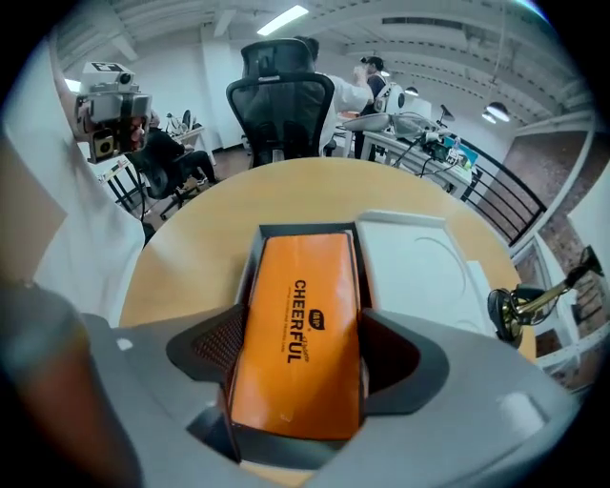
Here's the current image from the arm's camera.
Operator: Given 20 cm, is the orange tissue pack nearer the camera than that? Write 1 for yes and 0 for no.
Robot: 1
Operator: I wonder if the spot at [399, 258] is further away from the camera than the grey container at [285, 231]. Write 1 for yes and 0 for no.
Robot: 0
